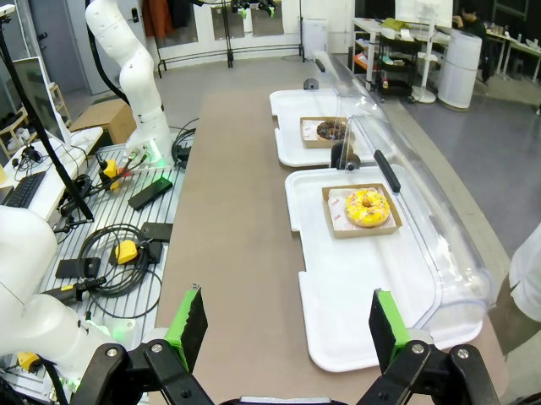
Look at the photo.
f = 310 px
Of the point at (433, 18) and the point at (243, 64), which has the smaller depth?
point at (433, 18)
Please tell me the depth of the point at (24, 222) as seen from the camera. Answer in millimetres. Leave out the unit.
352
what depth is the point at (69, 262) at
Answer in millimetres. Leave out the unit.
747
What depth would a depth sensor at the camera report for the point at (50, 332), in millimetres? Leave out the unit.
359
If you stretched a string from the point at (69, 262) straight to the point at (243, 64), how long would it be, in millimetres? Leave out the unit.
3825
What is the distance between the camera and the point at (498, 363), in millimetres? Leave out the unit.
372
